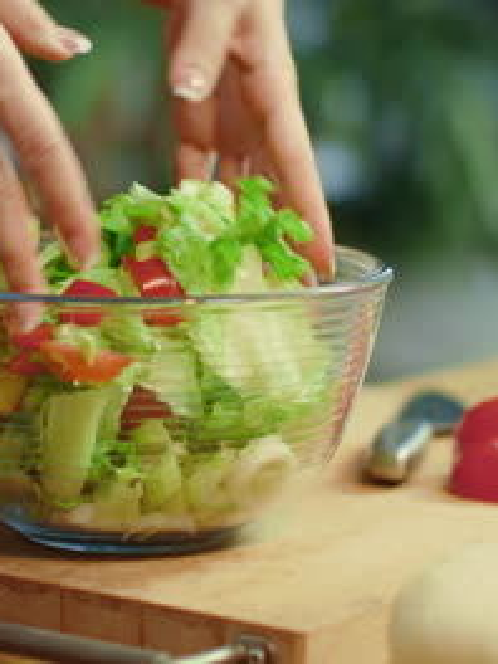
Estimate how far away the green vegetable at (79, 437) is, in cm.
106.6
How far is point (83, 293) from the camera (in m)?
1.046
